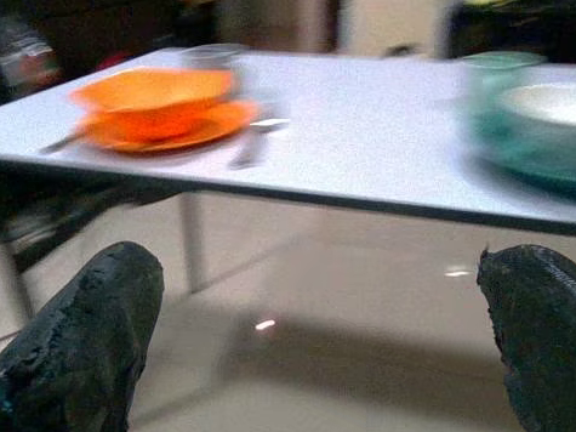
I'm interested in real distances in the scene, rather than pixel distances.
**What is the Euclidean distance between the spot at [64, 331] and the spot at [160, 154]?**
53.0 cm

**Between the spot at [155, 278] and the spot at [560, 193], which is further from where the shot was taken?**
the spot at [560, 193]

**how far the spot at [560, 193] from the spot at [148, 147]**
43.2 cm

